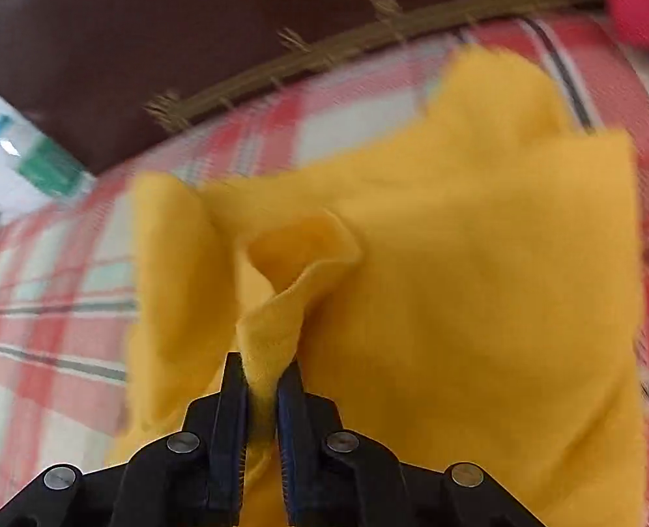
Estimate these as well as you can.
If I'm looking through this camera, how far away is the point at (x=122, y=11), in inches? Format: JSON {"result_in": 9.4}
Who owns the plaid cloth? I can't tell from the photo who owns it.
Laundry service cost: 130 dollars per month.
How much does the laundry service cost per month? 130 dollars.
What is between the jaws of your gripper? A fold of yellow fabric.
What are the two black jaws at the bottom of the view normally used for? They are used for gripping and picking things up.
please estimate depth for the yellow garment located at (x=456, y=298)
Give it in inches. Format: JSON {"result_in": 4.9}
